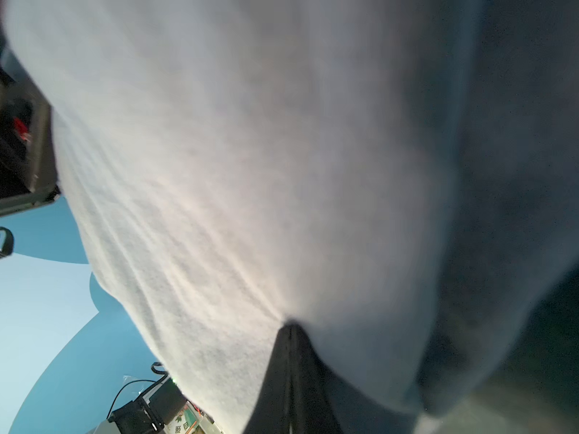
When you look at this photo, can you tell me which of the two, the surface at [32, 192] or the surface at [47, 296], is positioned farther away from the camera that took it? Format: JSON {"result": "surface at [47, 296]"}
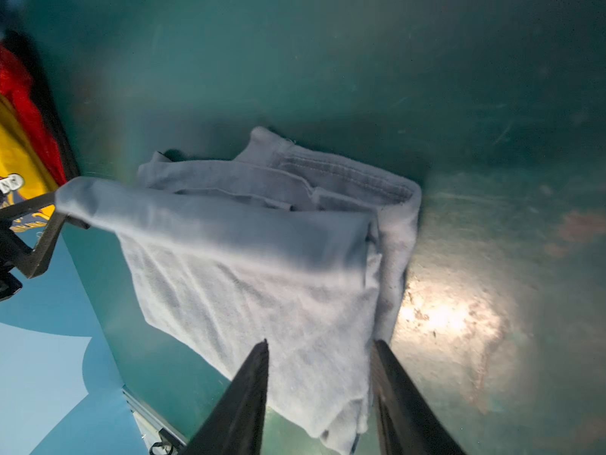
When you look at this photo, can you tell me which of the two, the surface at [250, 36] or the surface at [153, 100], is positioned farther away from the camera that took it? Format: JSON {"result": "surface at [153, 100]"}
